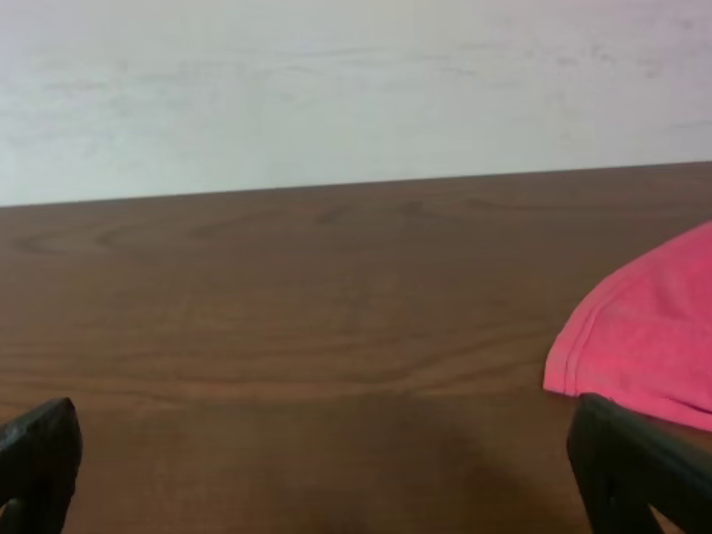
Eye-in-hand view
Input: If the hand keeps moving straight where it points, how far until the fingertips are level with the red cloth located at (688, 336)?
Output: 22 centimetres
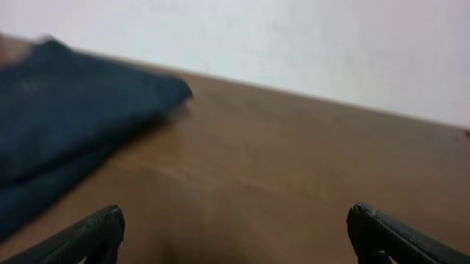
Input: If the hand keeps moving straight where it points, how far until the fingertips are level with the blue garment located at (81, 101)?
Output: 20 centimetres
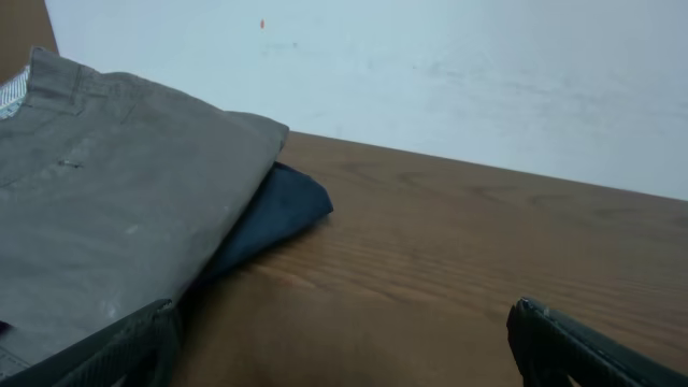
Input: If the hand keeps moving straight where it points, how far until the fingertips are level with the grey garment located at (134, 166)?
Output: 16 centimetres
